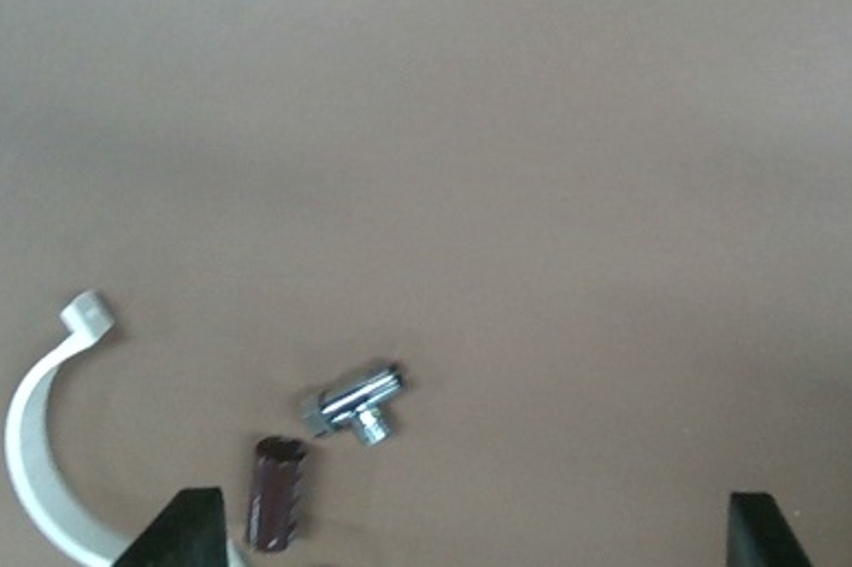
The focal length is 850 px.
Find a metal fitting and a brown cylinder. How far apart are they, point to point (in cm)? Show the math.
Metal fitting: at (359, 403), depth ≈ 48.4 cm
Brown cylinder: at (275, 493), depth ≈ 49.0 cm
Difference across the image ≈ 7.3 cm
Depth difference = 49.0 - 48.4 = 0.6 cm
Distance = √(difference across the image² + depth difference²) = √(7.3² + 0.6²) = 7.3 cm
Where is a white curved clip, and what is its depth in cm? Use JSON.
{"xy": [42, 451], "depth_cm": 51.0}
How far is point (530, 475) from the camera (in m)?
0.506
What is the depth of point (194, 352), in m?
0.499
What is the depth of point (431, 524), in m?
0.516
